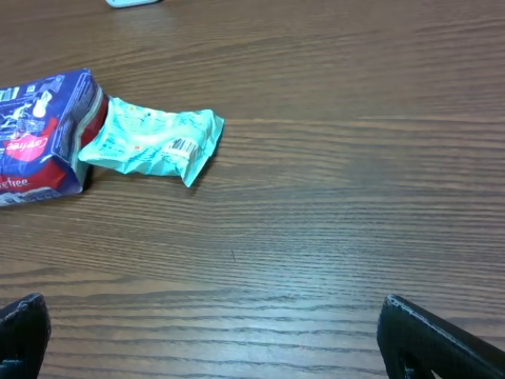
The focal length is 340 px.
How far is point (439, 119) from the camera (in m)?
0.287
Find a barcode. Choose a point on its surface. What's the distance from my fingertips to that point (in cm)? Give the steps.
Where the fingertips would meet: at (210, 313), depth ≈ 9.5 cm
Barcode: at (183, 146), depth ≈ 29.8 cm
Forward = object depth − fingertip depth = 29.8 − 9.5 = 20.3 cm
Right of the fingertips ≈ -2.4 cm
Down from the fingertips ≈ -7.1 cm
Total distance = √(forward² + right² + down²) = √(20.3² + (-2.4)² + (-7.1)²) = 21.6 cm
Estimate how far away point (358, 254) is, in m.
0.247
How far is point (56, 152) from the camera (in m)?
0.289
